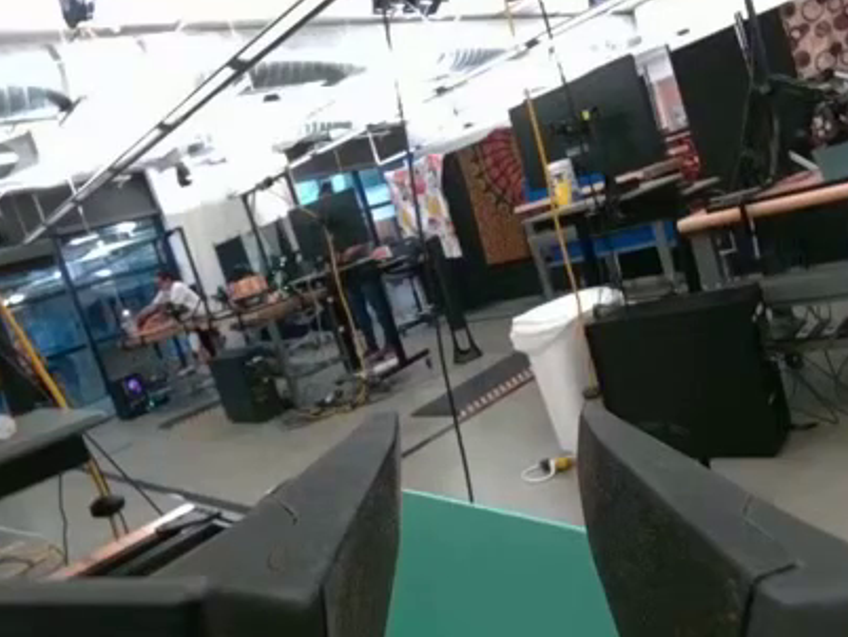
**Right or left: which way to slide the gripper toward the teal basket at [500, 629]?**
right

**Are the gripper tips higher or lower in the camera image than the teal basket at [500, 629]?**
higher

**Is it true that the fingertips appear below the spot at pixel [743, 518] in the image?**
no

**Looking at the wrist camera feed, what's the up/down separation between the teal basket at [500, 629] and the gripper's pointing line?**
down: 22.7 centimetres

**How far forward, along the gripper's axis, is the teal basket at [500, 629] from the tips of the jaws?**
about 18.4 centimetres

